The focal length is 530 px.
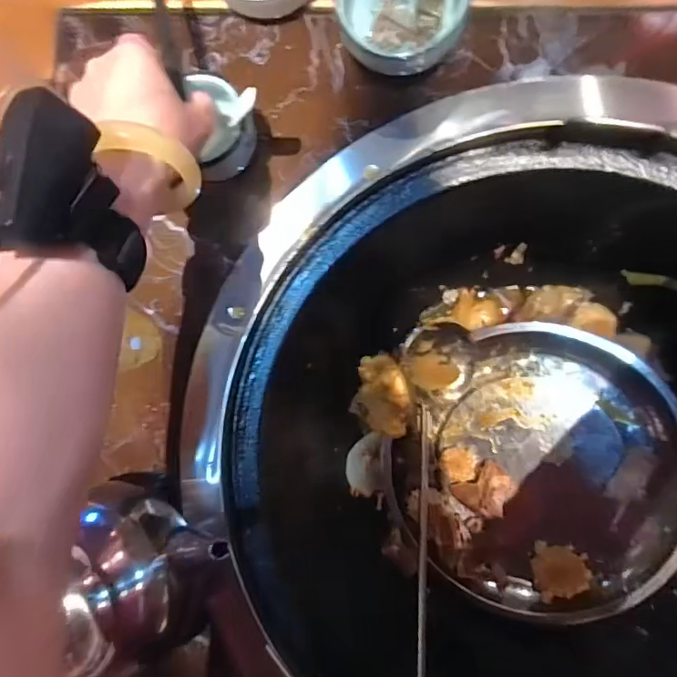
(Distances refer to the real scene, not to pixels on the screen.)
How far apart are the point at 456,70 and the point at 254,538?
1.389ft

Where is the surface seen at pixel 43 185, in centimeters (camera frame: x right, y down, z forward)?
(-12.5, -6.4, 22.1)

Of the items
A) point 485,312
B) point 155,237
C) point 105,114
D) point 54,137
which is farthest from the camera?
point 485,312

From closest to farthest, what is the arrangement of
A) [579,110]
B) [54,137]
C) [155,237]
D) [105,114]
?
[54,137]
[105,114]
[579,110]
[155,237]

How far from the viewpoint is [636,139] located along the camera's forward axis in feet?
1.376

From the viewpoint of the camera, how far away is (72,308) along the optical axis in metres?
0.232

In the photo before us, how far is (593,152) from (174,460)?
1.389 feet

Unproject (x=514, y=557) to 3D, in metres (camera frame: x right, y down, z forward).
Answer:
(0.172, 0.215, 0.515)

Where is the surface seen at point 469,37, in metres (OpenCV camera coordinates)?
(0.106, -0.243, 0.433)

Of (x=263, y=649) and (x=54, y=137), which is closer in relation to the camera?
(x=54, y=137)

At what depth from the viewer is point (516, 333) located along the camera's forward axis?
0.517 metres

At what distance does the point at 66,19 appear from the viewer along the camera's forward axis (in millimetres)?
468

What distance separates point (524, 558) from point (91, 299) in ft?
1.522

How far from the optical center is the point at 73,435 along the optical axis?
225 mm

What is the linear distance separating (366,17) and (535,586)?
0.523 meters

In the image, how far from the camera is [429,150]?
420mm

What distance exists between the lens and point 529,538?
0.518 metres

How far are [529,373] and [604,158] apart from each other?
0.202m

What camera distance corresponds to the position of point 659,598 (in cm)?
49.4

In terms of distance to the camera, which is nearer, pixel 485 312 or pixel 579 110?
pixel 579 110

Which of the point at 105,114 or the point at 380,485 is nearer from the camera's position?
the point at 105,114

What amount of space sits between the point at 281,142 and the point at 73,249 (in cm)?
24.5

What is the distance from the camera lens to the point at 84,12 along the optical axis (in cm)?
46.6
